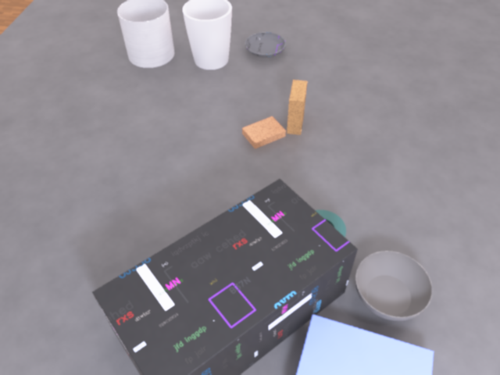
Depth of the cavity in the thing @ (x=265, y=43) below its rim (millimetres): 10
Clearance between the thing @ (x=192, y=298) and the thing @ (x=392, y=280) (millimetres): 8
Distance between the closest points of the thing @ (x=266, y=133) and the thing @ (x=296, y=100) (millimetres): 5
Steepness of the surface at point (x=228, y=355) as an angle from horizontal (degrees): 90
